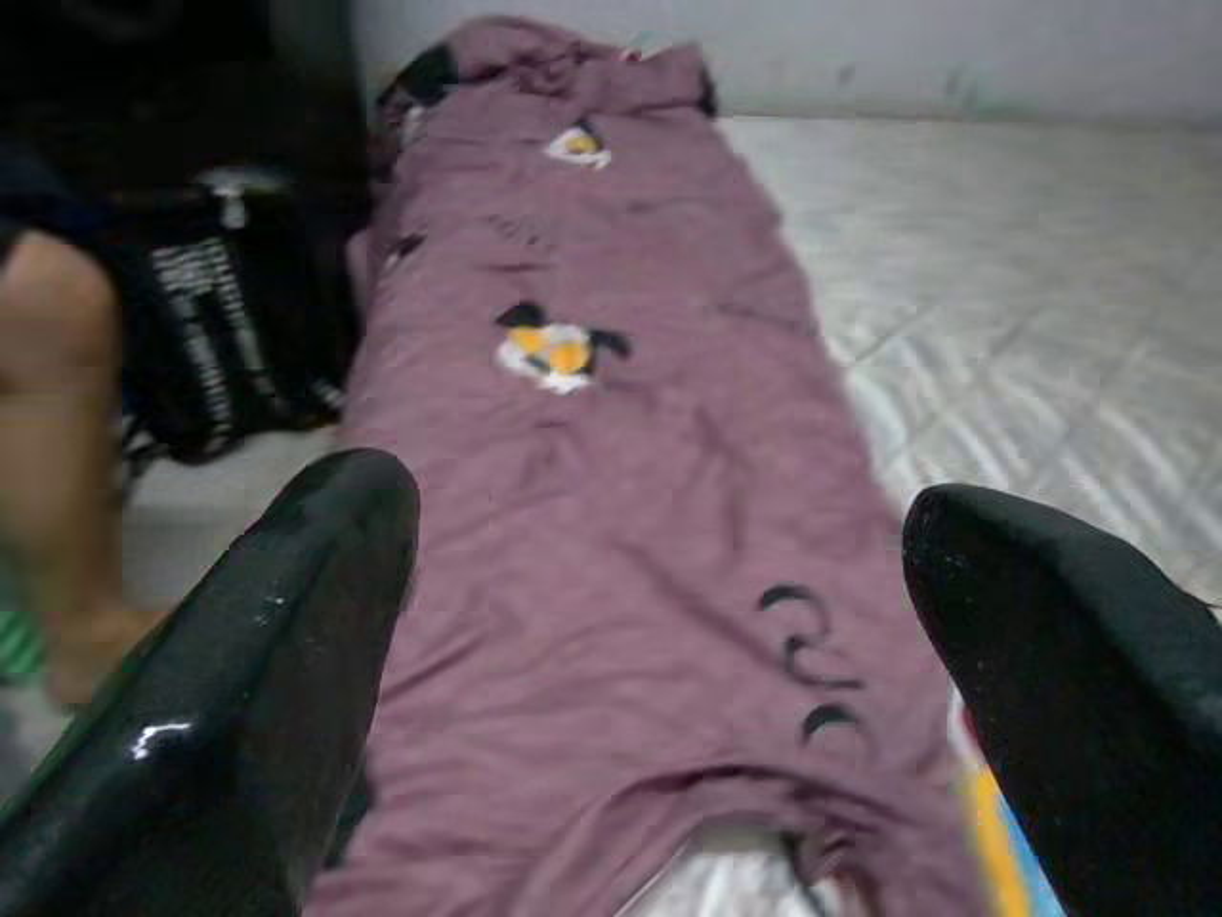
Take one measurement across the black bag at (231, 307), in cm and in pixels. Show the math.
Physical span: about 36.0 cm
Opposite edges: (217, 191), (247, 436)
Span in the image = sqrt((247 - 217)^2 + (436 - 191)^2) = 247 px
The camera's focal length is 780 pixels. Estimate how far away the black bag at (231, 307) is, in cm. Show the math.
Distance = focal length * physical span / span in the image = 780 * 36.0 / 247 = 113.7 cm
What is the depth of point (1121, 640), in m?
0.062
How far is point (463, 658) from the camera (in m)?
0.448
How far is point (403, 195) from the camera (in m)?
0.980
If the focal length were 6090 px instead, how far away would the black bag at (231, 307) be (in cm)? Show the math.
Distance = focal length * physical span / span in the image = 6090 * 36.0 / 247 = 887.6 cm
